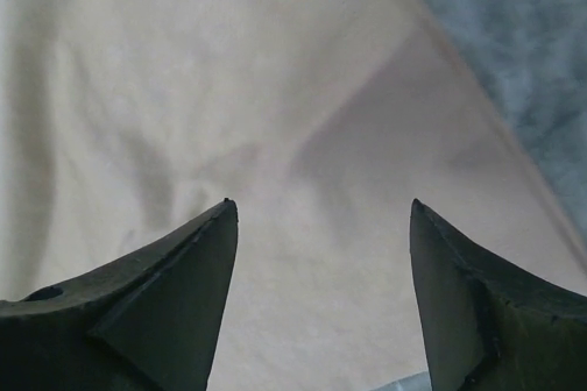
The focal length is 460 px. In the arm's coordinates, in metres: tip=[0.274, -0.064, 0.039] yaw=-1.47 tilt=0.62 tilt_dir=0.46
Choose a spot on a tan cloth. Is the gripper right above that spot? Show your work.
Tan cloth: pixel (177, 47)
Spot straight below the gripper: (344, 181)
Error right in the picture ~ -0.066 m
Error up in the picture ~ 0.051 m
Picture right, in the arm's axes = (cos(yaw), sin(yaw)) = (cos(-1.47), sin(-1.47)) = (0.101, -0.995)
Picture up, in the arm's axes = (-sin(yaw), cos(yaw)) = (0.995, 0.101)
Move = error right * picture right + error up * picture up = -0.066 * (0.101, -0.995) + 0.051 * (0.995, 0.101) = (0.044, 0.071) m
Target = tip + move = (0.274, -0.064) + (0.044, 0.071) = (0.318, 0.007) m
Length of the move = sqrt(0.044**2 + 0.071**2) = 0.084 m
Lined up (within 0.02 m)? 0.084 >= 0.02, so no
